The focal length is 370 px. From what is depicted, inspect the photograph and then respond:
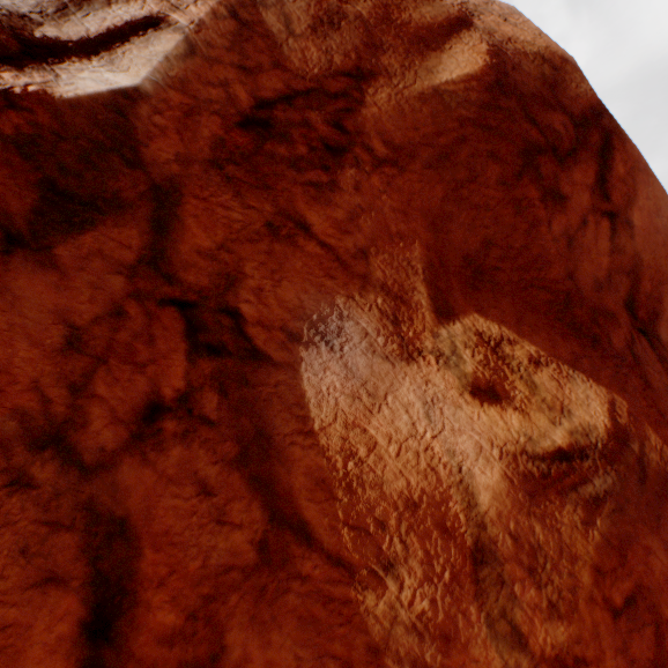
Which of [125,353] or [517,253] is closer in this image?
[125,353]

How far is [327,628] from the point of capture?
7.71 feet

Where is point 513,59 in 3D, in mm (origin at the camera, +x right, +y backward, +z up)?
(2152, -4365, 3278)

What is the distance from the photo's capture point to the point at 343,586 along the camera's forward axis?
2393mm

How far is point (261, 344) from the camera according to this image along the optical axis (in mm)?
2873

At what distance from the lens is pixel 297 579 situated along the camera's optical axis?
7.84 feet

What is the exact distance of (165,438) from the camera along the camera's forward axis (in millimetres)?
2286

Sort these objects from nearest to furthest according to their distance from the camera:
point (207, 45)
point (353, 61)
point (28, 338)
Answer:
1. point (28, 338)
2. point (207, 45)
3. point (353, 61)

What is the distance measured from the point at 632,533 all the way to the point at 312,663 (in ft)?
9.40

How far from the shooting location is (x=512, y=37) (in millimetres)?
4564

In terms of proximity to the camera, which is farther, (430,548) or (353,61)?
(353,61)

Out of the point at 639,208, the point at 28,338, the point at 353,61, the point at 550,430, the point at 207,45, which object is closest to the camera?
the point at 28,338

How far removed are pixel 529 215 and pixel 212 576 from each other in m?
4.44

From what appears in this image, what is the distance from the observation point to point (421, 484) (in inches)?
107

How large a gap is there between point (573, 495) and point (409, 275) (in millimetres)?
2360

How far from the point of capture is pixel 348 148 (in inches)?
148

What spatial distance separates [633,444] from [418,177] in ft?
11.1

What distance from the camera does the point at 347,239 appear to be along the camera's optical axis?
346 centimetres

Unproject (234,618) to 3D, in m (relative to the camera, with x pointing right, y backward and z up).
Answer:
(-0.59, -2.22, -1.70)

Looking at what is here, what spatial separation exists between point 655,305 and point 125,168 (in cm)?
619

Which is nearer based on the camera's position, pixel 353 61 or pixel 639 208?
pixel 353 61

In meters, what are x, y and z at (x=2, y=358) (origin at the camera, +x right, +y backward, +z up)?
(-1.80, -2.08, -0.14)

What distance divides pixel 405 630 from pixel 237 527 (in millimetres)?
1273
